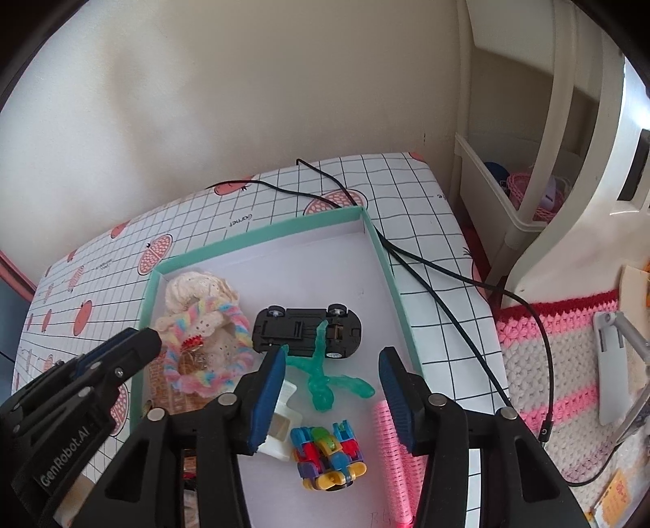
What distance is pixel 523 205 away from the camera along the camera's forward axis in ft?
0.60

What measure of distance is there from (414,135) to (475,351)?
0.34 m

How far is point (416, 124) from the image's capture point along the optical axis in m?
0.32

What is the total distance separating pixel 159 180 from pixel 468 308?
54.9 cm

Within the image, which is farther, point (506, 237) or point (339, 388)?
point (506, 237)

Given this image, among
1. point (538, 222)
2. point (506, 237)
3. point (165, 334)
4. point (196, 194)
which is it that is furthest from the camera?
point (196, 194)

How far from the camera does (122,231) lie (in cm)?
36.0

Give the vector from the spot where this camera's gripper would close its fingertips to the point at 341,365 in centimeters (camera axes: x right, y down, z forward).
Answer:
(0.7, 2.0, 4.1)

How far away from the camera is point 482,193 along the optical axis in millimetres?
278

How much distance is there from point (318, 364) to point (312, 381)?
0.01 meters

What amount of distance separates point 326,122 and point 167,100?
271 mm

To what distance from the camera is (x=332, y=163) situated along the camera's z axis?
31.0cm

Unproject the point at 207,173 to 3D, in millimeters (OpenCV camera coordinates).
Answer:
(-227, -211, 391)

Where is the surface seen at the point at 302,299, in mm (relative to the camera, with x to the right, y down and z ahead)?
(-23, 10, 204)

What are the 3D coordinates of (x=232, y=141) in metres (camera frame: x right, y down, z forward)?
(-0.162, -0.243, 0.344)

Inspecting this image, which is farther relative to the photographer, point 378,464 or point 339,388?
point 339,388

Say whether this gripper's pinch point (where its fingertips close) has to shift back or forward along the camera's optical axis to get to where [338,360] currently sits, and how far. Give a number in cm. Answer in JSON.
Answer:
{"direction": "forward", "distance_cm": 4.3}

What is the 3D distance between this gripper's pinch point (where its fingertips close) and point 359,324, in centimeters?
3.9

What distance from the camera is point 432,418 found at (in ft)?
0.23

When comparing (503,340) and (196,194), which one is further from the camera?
(196,194)

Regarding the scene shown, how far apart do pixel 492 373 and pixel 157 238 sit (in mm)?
434

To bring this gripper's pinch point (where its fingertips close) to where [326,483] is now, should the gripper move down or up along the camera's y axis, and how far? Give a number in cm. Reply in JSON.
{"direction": "down", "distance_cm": 6.9}

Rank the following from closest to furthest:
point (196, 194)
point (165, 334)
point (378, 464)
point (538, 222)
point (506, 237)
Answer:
point (378, 464), point (165, 334), point (538, 222), point (506, 237), point (196, 194)

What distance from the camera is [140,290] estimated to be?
0.26 metres

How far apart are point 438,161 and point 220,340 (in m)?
0.42

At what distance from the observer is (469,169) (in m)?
0.30

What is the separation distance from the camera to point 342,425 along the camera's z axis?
0.12 metres
